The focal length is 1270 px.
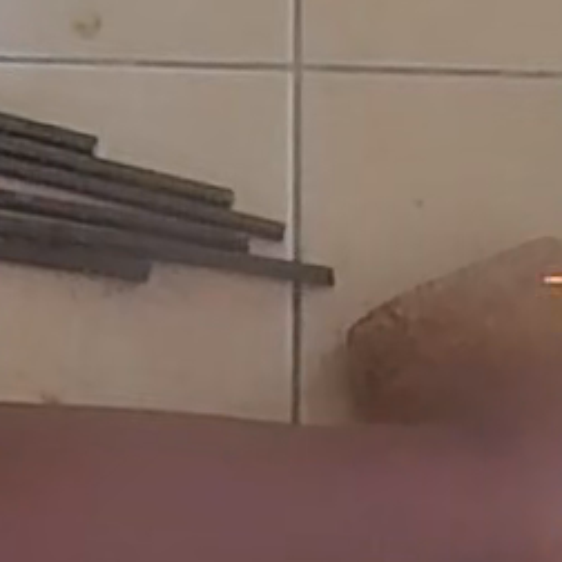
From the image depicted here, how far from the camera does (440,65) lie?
1.887 ft

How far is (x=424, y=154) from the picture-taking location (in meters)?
0.564

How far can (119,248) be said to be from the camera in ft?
1.786

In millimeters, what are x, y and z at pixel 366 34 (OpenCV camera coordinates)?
(39, -110, 576)

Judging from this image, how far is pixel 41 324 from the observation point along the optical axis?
539 mm

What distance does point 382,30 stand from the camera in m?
0.578

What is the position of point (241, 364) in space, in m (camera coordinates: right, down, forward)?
(-0.016, 0.036, 0.540)

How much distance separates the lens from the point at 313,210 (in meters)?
0.555

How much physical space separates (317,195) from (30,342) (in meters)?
0.138

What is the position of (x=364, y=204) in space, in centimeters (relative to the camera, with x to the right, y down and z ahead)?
(3.7, -3.3, 55.8)

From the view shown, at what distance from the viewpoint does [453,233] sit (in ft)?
1.818

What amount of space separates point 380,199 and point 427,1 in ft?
0.315

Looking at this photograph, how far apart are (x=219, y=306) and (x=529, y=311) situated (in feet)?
0.439

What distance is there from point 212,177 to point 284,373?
0.297 ft

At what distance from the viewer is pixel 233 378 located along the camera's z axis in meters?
0.539

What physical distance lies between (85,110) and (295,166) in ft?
0.306

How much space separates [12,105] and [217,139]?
0.089m

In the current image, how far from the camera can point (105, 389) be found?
0.538 meters
